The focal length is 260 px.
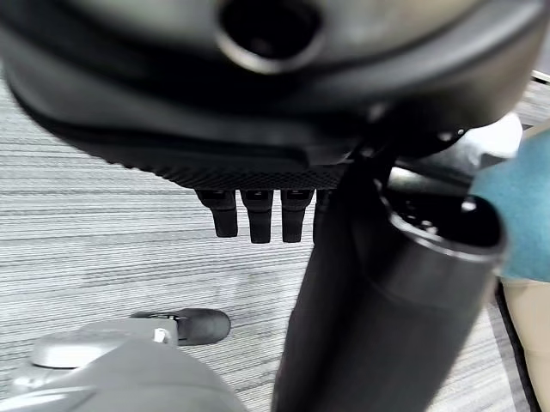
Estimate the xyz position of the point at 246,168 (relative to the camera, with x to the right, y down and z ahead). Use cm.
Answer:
(-1.1, -1.3, 7.0)

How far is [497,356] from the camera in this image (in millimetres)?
755

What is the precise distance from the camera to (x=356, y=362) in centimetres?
6.4

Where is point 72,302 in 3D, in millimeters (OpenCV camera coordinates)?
(-416, 168, 503)

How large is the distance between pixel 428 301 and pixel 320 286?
0.086ft

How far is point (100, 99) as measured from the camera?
0.161 ft

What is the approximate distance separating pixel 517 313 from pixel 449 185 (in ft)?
3.31

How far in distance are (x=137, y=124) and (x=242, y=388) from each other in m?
0.65

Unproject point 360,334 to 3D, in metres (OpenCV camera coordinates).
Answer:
(0.017, 0.028, 0.062)

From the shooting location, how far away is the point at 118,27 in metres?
0.04

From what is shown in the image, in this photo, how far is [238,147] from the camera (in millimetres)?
58

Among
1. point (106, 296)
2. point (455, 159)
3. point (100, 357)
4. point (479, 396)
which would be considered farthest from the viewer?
point (479, 396)

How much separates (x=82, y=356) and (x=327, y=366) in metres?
0.20

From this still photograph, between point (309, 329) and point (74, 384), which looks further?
point (74, 384)

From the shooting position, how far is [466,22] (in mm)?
41

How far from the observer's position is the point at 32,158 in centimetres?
52.8

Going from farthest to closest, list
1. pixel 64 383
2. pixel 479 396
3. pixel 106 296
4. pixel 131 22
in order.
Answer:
pixel 479 396
pixel 106 296
pixel 64 383
pixel 131 22

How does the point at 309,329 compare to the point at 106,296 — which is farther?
the point at 106,296

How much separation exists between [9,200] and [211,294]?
43.5 centimetres

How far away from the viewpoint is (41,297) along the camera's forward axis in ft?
1.61

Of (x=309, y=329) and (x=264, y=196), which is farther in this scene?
(x=264, y=196)

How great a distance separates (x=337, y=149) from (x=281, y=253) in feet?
1.91

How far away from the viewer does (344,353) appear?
0.07m
